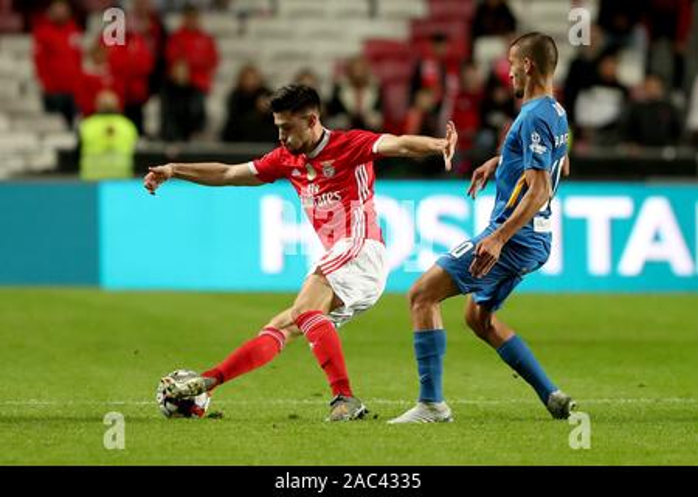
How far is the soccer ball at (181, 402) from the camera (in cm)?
1000.8
